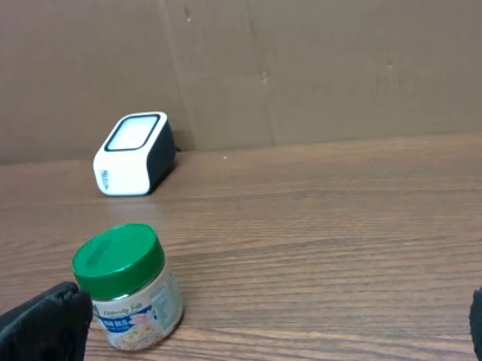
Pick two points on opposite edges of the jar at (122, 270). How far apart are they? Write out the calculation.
Actual size ≈ 10.0 cm
Opposite edges: (103, 232), (158, 341)
Size in the image = √((158 − 103)² + (341 − 232)²) = 122 px
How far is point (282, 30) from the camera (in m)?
0.57
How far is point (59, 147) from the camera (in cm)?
76.5
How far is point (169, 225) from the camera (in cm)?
48.0
